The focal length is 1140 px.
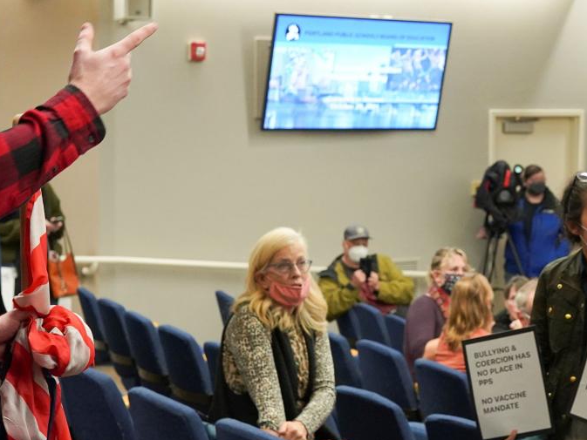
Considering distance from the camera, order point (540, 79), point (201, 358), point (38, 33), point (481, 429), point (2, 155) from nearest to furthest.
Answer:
1. point (2, 155)
2. point (481, 429)
3. point (201, 358)
4. point (38, 33)
5. point (540, 79)

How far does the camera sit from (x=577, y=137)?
480 inches

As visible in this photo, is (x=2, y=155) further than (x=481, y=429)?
No

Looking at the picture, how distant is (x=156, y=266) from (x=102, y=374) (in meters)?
5.78

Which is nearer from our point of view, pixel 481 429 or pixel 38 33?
pixel 481 429

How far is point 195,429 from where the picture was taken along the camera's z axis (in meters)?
4.01

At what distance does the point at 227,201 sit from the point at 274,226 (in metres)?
0.53

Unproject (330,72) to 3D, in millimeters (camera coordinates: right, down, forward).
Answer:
(347, -1404, 10877)

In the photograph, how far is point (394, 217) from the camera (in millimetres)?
11449

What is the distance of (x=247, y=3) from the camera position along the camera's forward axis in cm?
1066

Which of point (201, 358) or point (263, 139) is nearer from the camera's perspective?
point (201, 358)

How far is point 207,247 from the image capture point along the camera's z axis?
418 inches

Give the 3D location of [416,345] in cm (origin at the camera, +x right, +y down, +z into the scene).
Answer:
(73, 74, 675)

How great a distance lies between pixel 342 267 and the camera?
29.6ft

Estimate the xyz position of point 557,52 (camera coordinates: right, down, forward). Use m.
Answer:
(2.87, -1.82, 12.17)

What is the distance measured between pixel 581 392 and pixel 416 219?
8039 millimetres

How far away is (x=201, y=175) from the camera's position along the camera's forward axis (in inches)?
416

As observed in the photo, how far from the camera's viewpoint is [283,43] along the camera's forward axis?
34.7ft

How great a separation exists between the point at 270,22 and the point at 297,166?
1394 mm

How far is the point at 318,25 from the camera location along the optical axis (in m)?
10.7

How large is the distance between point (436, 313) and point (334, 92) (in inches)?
178

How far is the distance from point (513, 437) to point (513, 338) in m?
0.32

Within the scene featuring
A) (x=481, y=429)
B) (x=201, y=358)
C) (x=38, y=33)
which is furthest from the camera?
(x=38, y=33)
